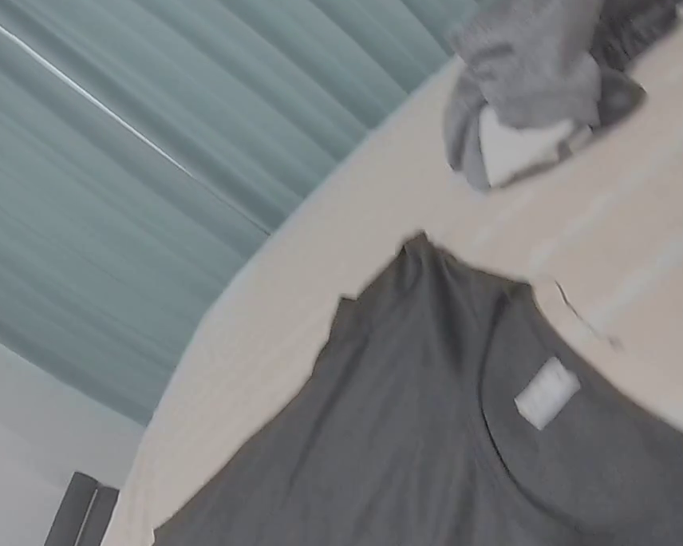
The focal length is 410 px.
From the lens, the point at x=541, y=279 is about 25 cm away.
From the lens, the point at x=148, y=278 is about 194 cm away.
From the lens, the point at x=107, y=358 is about 222 cm away.
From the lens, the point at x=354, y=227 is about 67 cm away.
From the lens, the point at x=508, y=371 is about 21 cm away.
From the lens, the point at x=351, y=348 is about 38 cm away.
